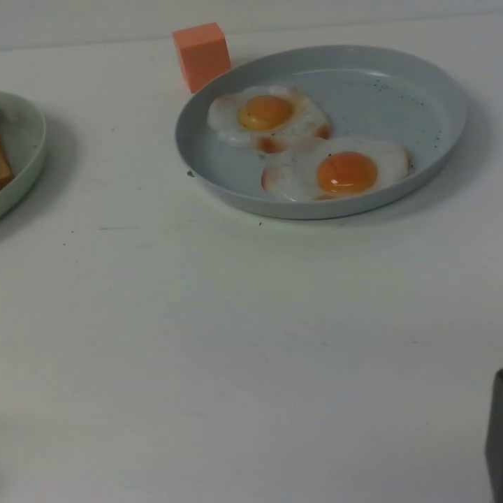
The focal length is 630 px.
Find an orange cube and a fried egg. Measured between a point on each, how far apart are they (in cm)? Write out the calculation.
Orange cube: at (200, 40), depth ≈ 47.0 cm
Fried egg: at (265, 117), depth ≈ 43.1 cm
Offset across the image ≈ 8.2 cm
Depth offset = 47.0 − 43.1 = 3.9 cm
Straight-line distance = √(offset across the image² + depth offset²) = √(8.2² + 3.9²) = 9.1 cm
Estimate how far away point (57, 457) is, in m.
0.275
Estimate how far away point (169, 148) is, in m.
0.438
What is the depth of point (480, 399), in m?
0.272
